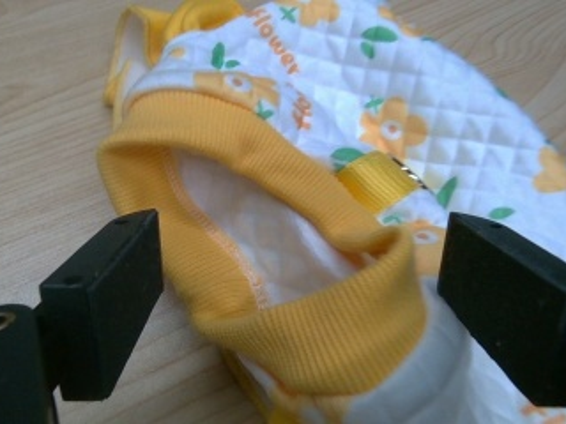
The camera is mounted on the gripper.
1. Determine whether the spot at pixel <250, 69> or the spot at pixel <359, 287> is closer to the camera. Reply in plain English.
Pretty sure it's the spot at pixel <359, 287>.
2. Which has more distance from the camera: the spot at pixel <558, 308> or the spot at pixel <117, 149>? Reply in plain English.
That's the spot at pixel <117, 149>.
3. Tell me the distance from the viewpoint to the spot at pixel <66, 234>. Reply in plain English.
The depth is 0.137 meters.
